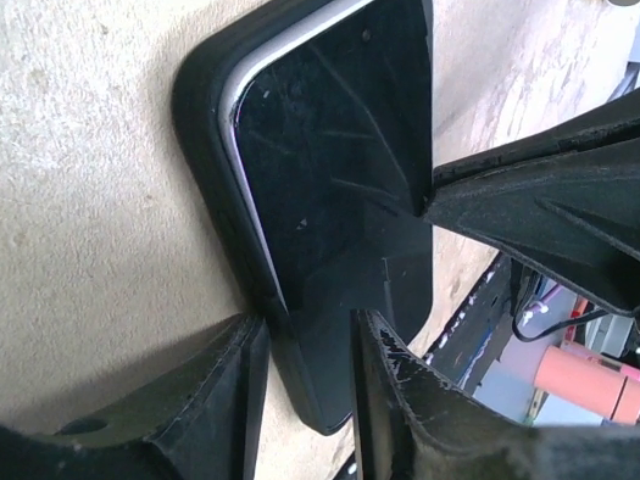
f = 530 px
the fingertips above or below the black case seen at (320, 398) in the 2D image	above
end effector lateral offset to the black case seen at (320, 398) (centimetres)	right: 0.2
